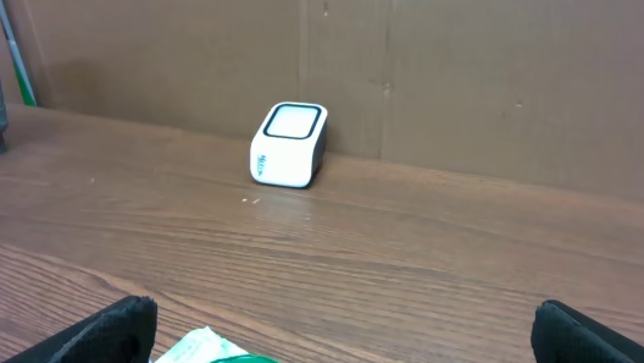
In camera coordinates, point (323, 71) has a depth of 64 cm.
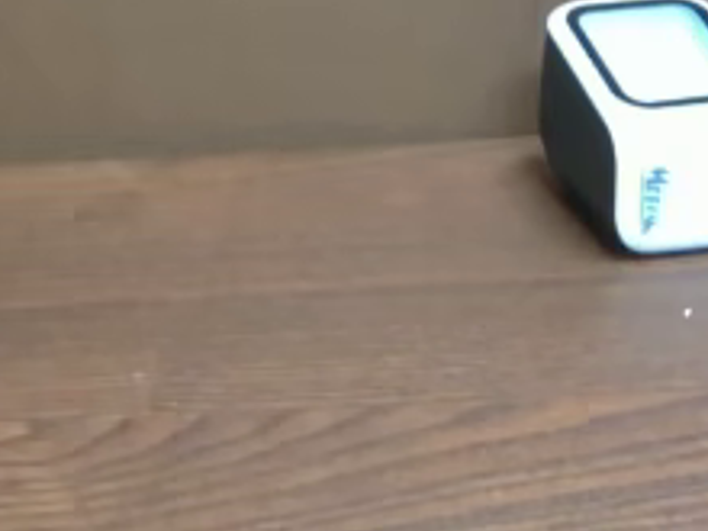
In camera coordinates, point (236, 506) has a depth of 36 cm.
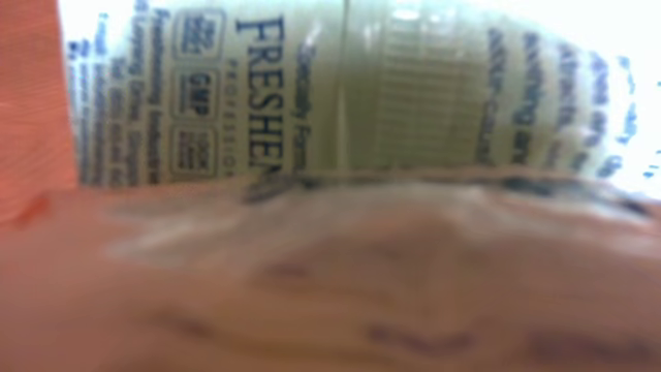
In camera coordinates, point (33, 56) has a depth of 34 cm.
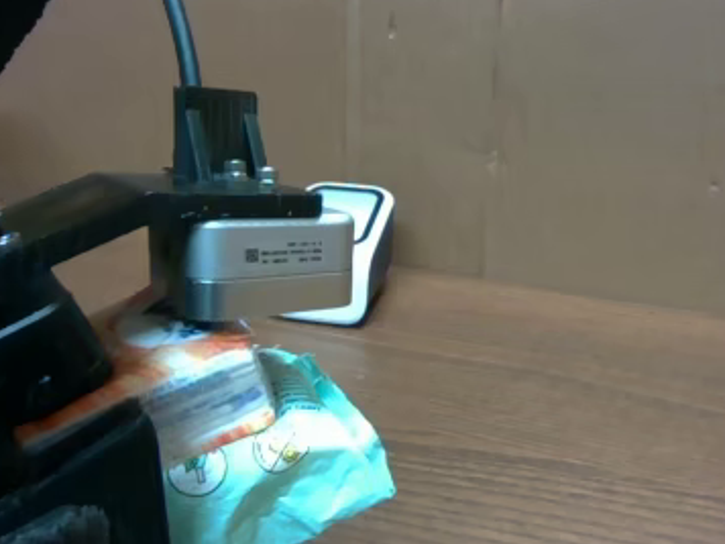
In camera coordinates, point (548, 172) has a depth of 60 cm.
